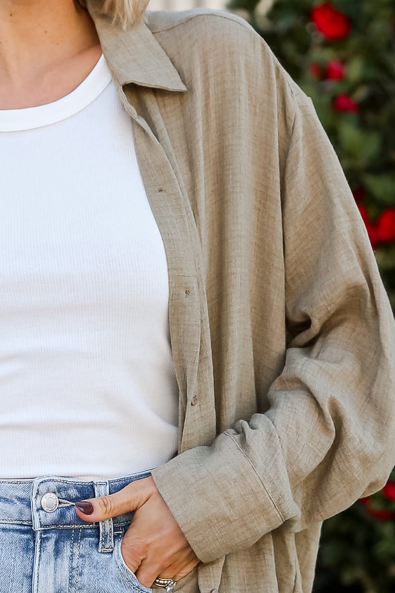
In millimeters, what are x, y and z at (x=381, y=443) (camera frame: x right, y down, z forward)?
(263, 210, 2091)

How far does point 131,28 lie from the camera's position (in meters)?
2.23

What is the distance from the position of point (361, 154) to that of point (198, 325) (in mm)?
2909

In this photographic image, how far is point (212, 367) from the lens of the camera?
6.74 feet

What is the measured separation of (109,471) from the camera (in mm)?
2000

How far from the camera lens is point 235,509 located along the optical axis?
195 centimetres

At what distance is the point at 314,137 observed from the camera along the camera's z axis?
7.21 ft

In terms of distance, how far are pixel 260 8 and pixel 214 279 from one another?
755 centimetres

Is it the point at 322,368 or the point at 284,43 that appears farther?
the point at 284,43

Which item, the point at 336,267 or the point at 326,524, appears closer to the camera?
the point at 336,267

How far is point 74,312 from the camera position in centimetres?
202

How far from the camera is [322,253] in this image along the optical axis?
7.12 feet

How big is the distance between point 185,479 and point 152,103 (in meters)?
0.57

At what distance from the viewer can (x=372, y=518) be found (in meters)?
5.06

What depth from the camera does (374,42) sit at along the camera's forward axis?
5.14 m

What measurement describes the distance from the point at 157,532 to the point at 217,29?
770mm

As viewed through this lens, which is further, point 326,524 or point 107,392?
point 326,524

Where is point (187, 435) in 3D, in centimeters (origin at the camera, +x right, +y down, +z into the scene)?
(-1, 19, 202)

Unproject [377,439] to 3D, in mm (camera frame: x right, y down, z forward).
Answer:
(257, 205, 2089)

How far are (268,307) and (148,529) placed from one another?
0.43 meters

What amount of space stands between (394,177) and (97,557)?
3.27 meters
